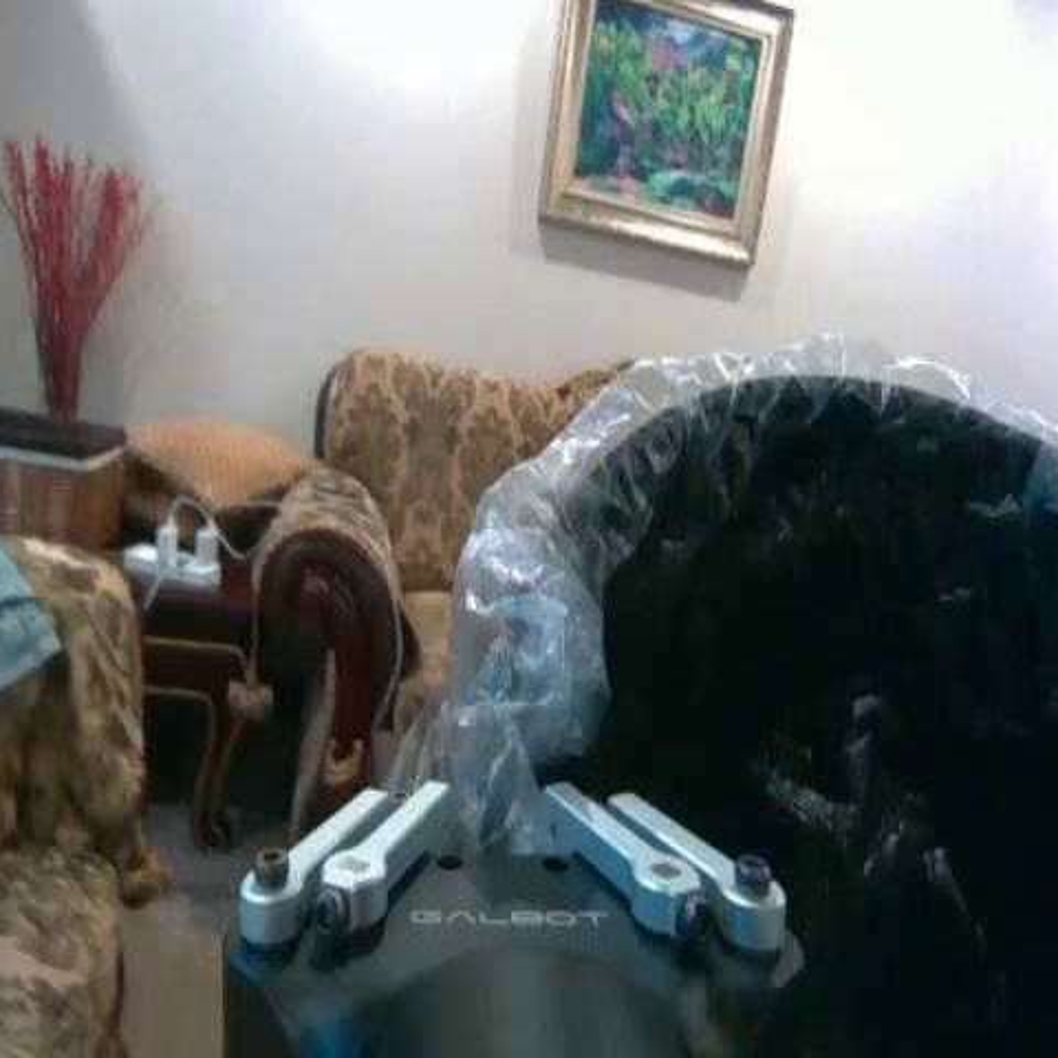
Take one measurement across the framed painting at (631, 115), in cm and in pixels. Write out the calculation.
Real size ≈ 80.6 cm
Edges: (553, 103), (775, 138)
Apparent size = sqrt((775 - 553)^2 + (138 - 103)^2) = 225 px
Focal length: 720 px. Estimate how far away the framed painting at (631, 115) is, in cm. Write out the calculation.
Distance from the camera = focal length * real size / apparent size = 720 * 80.6 / 225 = 257.9 cm
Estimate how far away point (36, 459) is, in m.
1.556
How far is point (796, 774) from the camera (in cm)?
25.3
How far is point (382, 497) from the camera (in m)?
2.157
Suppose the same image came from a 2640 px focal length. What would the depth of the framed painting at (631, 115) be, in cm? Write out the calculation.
Distance from the camera = focal length * real size / apparent size = 2640 * 80.6 / 225 = 945.7 cm
